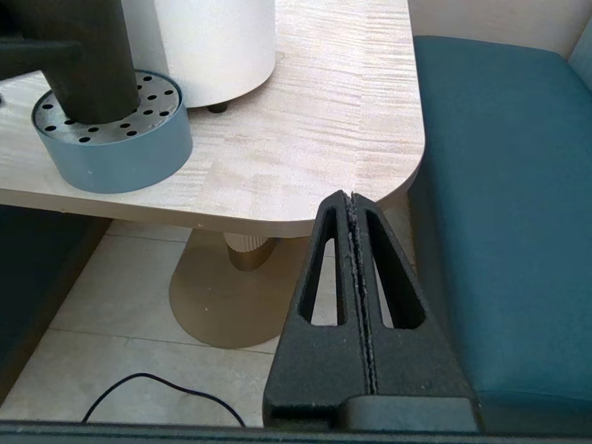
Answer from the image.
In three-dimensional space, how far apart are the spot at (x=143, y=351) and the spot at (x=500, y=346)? roughly 829 millimeters
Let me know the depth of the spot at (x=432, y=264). roughly 778 millimeters
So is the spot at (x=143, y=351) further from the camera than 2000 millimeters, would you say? nope
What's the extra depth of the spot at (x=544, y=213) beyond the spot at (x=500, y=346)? roughly 183 millimeters
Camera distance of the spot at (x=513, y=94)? roughly 1052 millimeters
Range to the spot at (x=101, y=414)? roughly 920 millimeters
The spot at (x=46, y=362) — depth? roughly 988 millimeters
